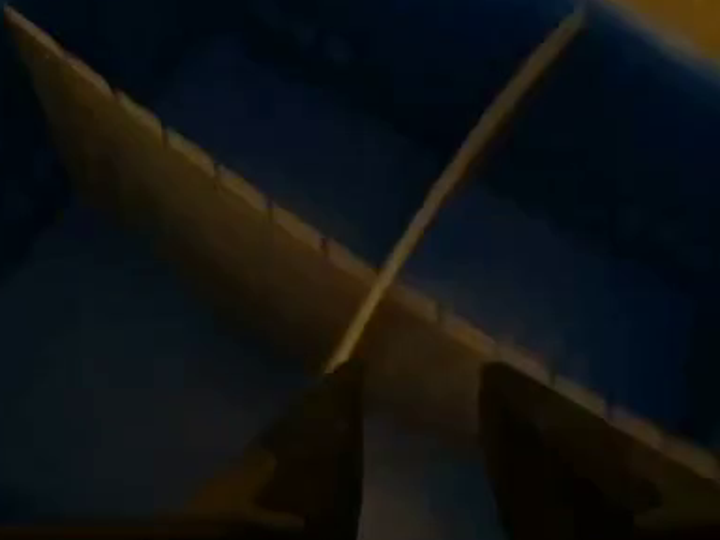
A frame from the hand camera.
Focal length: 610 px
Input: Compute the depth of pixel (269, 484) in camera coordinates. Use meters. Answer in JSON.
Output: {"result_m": 0.063}
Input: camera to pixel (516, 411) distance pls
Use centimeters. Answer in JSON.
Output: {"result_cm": 8.7}
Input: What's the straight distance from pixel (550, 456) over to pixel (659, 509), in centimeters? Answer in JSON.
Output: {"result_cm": 2.0}
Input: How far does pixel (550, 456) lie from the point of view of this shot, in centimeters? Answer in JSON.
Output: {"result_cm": 7.6}
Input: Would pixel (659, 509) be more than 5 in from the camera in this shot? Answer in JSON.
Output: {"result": false}
